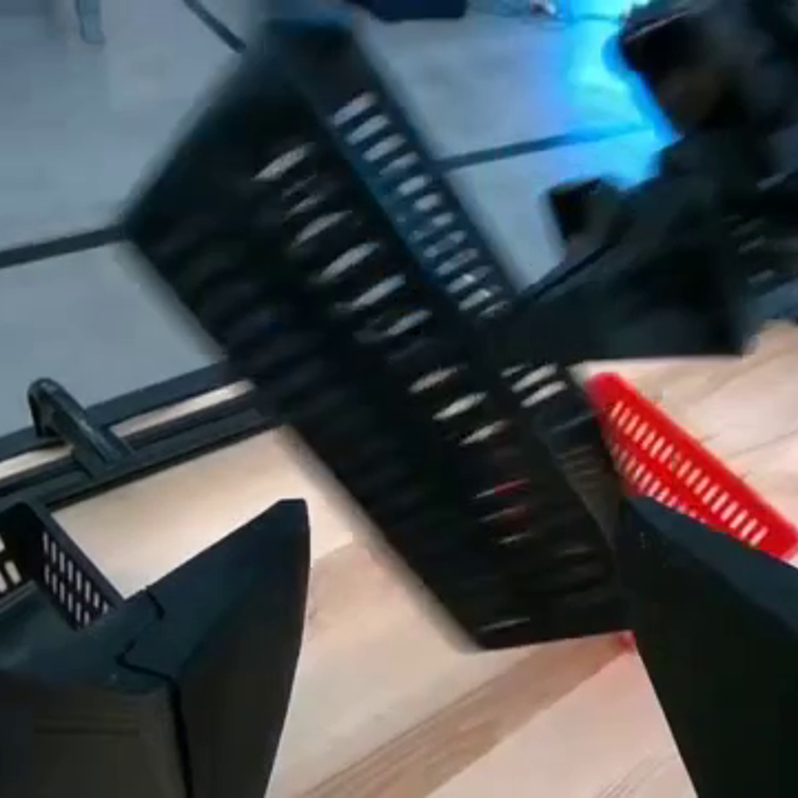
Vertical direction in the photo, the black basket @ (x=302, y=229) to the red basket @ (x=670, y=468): down.
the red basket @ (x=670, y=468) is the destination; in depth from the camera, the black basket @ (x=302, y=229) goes farther
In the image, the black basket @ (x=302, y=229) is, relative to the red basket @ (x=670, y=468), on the left.
